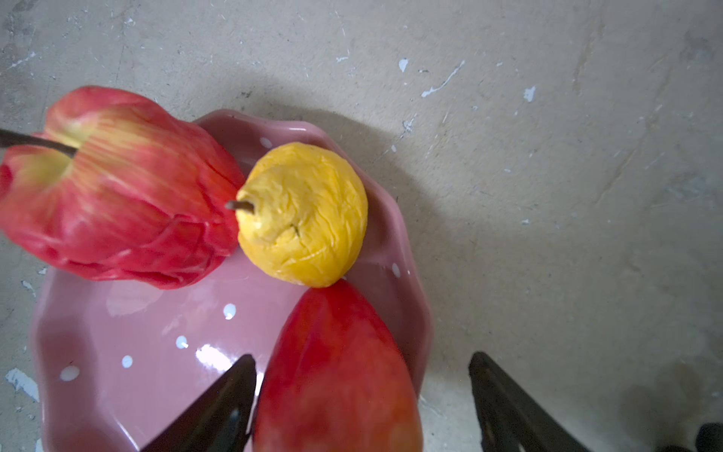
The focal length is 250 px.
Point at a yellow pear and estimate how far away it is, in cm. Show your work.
Pixel: (305, 215)
Edge pixels: (237, 195), (365, 232)
Apparent size = √((365 − 237)² + (232 − 195)²) = 133 px
Physical size ≈ 4.8 cm
Distance = focal length × physical size / apparent size = 250 × 4.8 / 133 = 9.0 cm
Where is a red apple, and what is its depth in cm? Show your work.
Pixel: (117, 188)
Edge pixels: (109, 280), (133, 93)
Apparent size = √((133 − 109)² + (280 − 93)²) = 189 px
Physical size ≈ 6.0 cm
Distance = focal length × physical size / apparent size = 250 × 6.0 / 189 = 7.9 cm
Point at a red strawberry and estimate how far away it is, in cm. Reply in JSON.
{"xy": [336, 372], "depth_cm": 8.0}
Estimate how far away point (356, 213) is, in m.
0.10
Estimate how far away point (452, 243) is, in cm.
13.5
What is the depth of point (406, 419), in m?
0.08
